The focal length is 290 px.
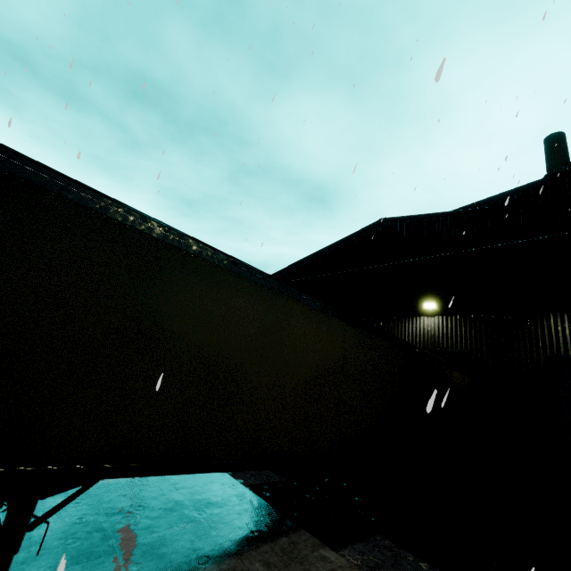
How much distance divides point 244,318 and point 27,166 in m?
2.95

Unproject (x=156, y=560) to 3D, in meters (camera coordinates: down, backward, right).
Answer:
(3.35, -3.47, -1.57)

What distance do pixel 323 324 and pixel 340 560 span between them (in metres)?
3.39

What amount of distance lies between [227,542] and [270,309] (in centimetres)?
331

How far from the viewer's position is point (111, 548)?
3582 millimetres

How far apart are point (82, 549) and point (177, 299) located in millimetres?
3263

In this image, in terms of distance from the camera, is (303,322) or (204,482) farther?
(204,482)

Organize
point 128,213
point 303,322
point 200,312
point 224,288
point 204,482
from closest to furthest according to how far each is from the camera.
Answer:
point 128,213 → point 200,312 → point 224,288 → point 303,322 → point 204,482

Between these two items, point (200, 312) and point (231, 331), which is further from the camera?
point (231, 331)

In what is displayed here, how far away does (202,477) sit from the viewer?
19.2 ft

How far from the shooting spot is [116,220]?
129 inches

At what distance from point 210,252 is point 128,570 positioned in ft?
12.7

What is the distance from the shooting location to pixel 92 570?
3205 mm

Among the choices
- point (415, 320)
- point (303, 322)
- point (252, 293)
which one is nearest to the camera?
point (252, 293)

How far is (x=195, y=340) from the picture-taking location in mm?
3742

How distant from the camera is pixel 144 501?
4.71m

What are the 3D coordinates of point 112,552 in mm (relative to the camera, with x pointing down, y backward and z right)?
(3285, -3510, -2122)

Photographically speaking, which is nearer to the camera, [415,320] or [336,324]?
[336,324]

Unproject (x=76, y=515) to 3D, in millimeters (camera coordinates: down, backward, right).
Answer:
(3335, -4145, -3037)

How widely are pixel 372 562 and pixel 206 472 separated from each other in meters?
3.61

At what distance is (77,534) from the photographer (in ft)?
12.3

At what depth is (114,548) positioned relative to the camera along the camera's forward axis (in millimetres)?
3588

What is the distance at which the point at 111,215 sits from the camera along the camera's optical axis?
127 inches
